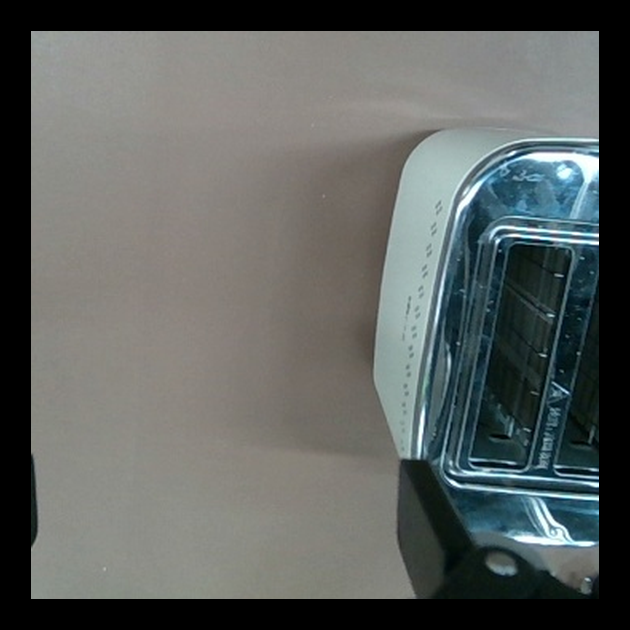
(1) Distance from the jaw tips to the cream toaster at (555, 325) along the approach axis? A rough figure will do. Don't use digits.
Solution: Seven inches.
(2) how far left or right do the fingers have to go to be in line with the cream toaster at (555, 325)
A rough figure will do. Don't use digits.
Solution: Seven inches to the right.
